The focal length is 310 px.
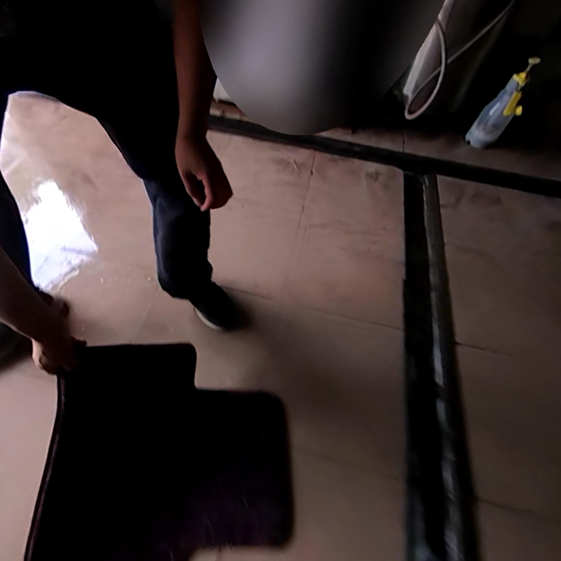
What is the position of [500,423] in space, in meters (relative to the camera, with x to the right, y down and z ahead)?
(0.535, 0.347, 0.814)

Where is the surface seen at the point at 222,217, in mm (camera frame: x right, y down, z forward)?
(-222, -237, 1153)

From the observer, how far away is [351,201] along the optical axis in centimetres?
123.8

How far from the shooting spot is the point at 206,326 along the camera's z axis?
90.0 centimetres

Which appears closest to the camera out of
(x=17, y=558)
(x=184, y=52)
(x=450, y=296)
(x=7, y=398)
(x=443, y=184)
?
(x=184, y=52)

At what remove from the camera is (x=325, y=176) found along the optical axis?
1.306 metres

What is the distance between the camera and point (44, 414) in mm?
776

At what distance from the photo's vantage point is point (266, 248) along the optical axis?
1124mm

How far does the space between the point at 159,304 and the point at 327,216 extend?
2.218 feet

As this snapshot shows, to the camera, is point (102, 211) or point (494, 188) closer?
point (102, 211)

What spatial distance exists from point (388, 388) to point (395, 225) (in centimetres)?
58.0

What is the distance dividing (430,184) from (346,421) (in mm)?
985

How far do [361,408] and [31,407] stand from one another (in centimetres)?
86.6

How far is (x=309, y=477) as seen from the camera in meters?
0.761

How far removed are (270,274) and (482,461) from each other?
2.474 ft

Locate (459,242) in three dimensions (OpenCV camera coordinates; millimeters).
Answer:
(655, -142, 1200)

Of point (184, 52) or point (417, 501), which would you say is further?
point (417, 501)

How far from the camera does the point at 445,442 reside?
2.776ft

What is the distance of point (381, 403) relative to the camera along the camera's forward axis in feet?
2.910

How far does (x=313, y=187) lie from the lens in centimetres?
126.7

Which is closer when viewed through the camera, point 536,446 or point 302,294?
point 536,446

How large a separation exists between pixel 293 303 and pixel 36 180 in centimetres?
112.0

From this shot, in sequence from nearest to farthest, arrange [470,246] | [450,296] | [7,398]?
[7,398] < [450,296] < [470,246]
